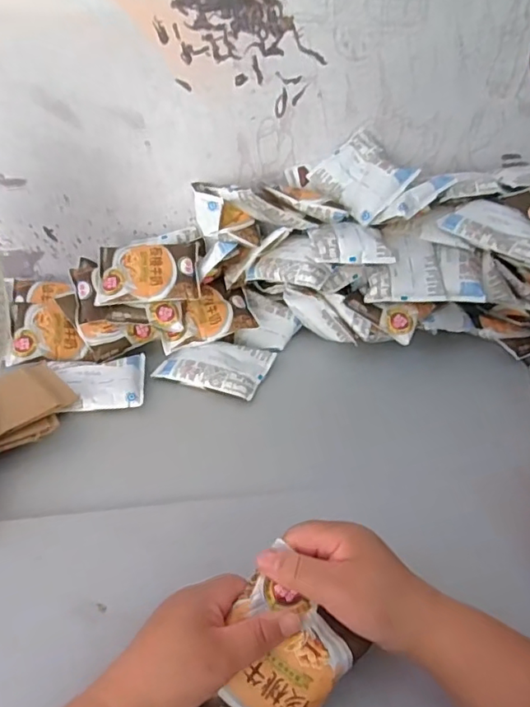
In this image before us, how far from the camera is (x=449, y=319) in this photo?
73.3cm

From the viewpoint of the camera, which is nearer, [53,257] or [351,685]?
[351,685]

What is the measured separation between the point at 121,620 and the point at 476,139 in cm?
77.4

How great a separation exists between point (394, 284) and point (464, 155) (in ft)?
0.88

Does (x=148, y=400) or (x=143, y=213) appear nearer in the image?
(x=148, y=400)

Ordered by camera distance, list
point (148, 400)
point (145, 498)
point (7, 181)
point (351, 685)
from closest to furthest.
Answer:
point (351, 685) < point (145, 498) < point (148, 400) < point (7, 181)

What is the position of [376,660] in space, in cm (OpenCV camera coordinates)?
(8.3, 23.1, 39.4)

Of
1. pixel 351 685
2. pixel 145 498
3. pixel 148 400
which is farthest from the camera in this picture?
pixel 148 400

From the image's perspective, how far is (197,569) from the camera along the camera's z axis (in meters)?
0.46

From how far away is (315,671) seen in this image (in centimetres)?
34.8

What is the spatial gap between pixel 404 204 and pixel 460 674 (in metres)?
0.52

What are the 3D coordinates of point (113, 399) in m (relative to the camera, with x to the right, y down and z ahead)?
(-0.179, 0.055, 0.633)

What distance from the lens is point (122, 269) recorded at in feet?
2.30

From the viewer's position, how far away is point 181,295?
0.69m

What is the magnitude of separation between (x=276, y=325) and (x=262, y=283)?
0.205ft

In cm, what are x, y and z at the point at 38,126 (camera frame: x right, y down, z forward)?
(-28.2, -27.8, 69.3)

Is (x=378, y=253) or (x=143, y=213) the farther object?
(x=143, y=213)

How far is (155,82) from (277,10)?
16.7 centimetres

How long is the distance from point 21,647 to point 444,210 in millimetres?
676

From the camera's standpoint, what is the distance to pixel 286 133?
0.76 meters

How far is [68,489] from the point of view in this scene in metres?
0.54

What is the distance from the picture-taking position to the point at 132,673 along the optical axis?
31.2 cm

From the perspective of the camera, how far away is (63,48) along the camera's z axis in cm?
65.6
